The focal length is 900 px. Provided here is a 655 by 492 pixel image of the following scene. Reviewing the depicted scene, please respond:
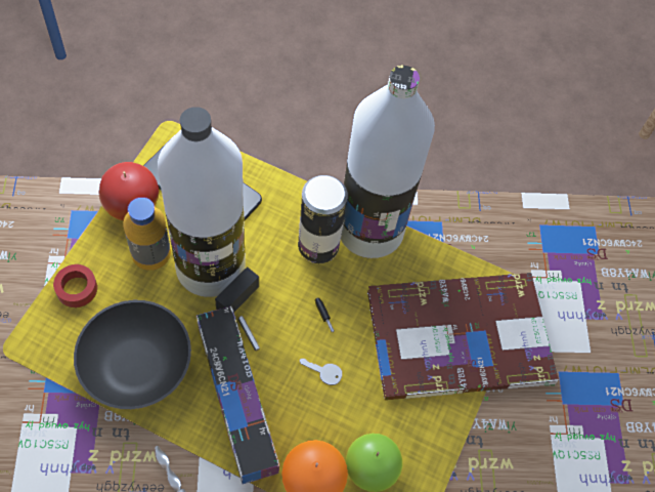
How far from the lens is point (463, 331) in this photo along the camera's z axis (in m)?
1.107

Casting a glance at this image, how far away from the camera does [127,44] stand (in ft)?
7.740

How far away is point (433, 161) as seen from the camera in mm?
2250

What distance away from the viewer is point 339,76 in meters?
2.356

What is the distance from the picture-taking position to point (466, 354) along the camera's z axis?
1093mm

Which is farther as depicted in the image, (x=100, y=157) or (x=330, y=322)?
(x=100, y=157)

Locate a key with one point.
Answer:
[325, 372]

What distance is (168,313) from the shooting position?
1.072m

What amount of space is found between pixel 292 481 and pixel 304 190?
0.327 m

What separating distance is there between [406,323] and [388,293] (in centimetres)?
4.5

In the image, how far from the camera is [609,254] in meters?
1.191

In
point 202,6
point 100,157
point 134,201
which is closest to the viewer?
point 134,201

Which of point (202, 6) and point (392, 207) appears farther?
point (202, 6)

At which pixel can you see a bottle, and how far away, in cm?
(385,164), 97.2 cm

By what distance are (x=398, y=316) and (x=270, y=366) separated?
16.8 centimetres

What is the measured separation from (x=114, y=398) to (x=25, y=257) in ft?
0.758

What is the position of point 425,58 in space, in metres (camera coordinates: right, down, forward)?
(0.259, -0.496, 2.402)

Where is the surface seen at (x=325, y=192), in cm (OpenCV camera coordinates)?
(-0.2, -6.2, 104.7)

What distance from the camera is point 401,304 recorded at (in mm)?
1118

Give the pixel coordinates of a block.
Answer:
(238, 290)
